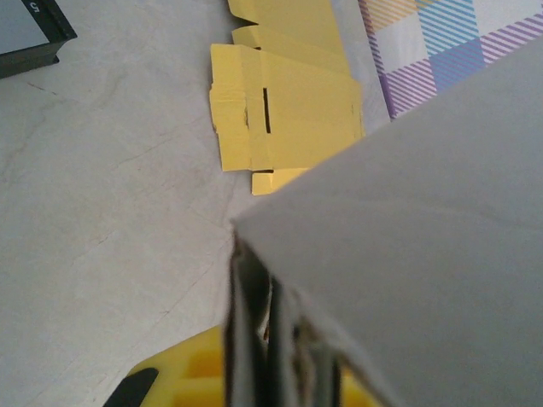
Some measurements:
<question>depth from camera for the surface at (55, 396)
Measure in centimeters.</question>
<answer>approx. 21.3 centimeters</answer>
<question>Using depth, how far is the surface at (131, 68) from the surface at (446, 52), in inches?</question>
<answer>approx. 24.0 inches</answer>
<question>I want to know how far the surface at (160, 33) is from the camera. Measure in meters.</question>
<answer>approx. 0.303 meters</answer>
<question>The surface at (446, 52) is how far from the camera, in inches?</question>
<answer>approx. 25.4 inches</answer>
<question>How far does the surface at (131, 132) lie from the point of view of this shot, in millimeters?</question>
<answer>approx. 273 millimeters</answer>
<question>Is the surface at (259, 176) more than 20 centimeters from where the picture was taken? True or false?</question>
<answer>true</answer>
